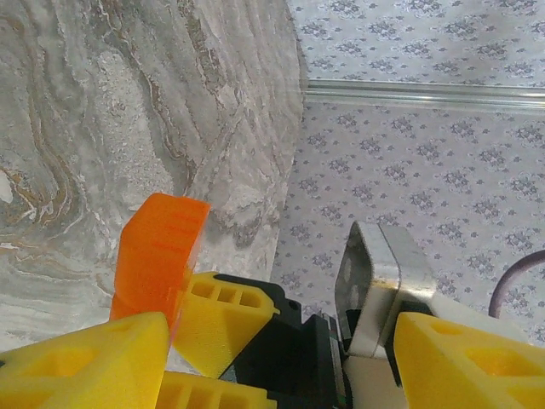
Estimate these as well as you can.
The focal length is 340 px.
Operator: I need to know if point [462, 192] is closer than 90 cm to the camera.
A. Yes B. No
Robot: A.
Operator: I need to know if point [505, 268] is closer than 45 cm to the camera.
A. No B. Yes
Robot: A.
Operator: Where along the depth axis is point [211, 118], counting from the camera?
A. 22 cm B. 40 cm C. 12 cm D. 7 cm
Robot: B.
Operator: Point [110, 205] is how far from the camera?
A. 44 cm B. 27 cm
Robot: B.
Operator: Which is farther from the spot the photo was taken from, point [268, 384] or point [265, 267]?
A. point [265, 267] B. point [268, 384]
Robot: A.
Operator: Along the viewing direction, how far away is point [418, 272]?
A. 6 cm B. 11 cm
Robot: B.
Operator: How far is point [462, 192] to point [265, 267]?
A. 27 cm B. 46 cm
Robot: B.
